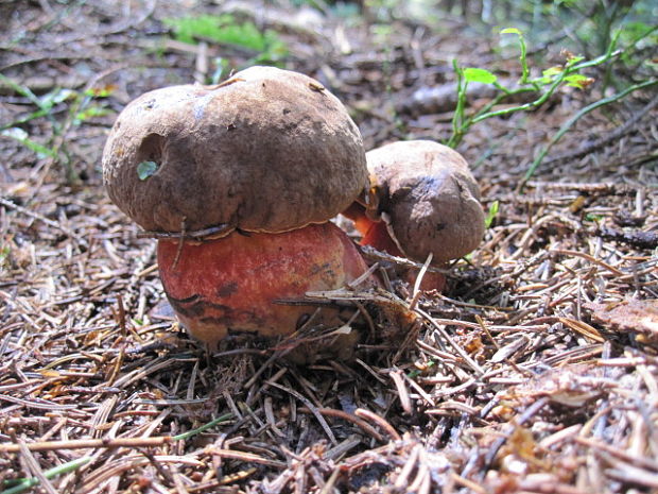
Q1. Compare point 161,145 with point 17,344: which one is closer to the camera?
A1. Point 161,145

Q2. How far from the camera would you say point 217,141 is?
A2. 0.220 m

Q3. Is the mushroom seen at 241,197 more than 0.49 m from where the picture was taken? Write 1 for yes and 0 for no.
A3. 0

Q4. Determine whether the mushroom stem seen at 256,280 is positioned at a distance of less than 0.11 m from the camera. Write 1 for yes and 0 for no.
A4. 0

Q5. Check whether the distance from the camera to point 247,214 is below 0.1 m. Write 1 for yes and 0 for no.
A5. 0

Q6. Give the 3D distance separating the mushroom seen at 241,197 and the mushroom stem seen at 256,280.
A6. 0.035 m

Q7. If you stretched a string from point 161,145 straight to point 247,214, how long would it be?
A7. 0.038 m

